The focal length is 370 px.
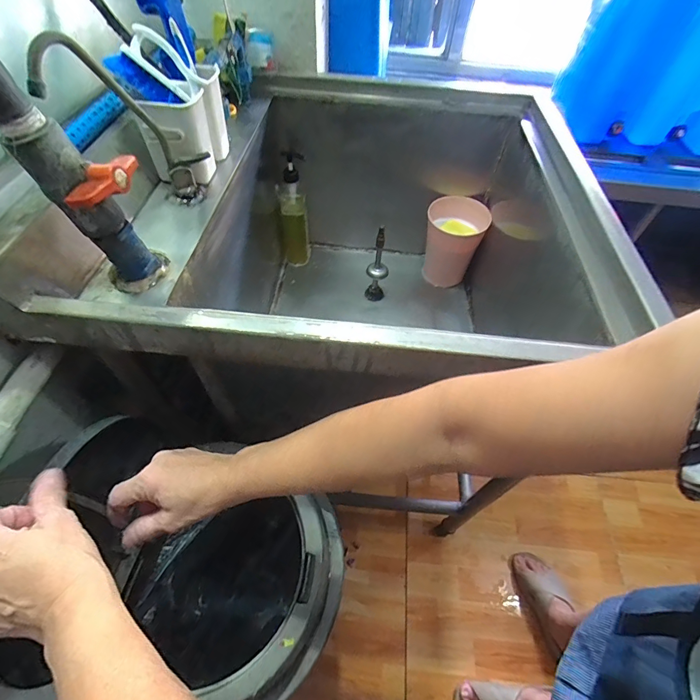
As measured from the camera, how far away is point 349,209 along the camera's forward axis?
1130 mm

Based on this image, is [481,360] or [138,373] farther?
[138,373]

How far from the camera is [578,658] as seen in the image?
69.3 cm

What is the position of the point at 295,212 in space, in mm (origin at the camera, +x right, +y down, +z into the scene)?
(-140, -351, 957)

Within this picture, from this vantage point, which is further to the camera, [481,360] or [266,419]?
[266,419]

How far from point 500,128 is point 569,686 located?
1128 mm

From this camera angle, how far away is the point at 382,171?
3.341ft

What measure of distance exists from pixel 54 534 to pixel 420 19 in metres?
2.41

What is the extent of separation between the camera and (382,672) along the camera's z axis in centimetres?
92.5

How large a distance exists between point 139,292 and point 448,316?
74.3cm

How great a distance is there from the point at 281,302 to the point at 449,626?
962 mm

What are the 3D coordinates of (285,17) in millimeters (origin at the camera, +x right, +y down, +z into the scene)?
(-130, -674, 757)

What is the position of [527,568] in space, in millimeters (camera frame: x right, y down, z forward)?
(498, 612, 1047)

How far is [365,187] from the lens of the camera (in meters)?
1.07

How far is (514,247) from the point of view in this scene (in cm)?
88.0

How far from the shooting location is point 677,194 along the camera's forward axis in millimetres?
1211

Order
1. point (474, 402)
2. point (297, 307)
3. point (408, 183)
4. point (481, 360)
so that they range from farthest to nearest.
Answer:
point (408, 183) → point (297, 307) → point (481, 360) → point (474, 402)

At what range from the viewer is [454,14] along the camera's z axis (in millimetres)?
1657

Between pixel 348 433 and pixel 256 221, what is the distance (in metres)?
0.77

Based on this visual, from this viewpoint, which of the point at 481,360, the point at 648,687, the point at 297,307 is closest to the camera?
the point at 481,360

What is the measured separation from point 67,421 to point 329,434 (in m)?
0.47

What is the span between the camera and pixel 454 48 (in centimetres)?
157.7
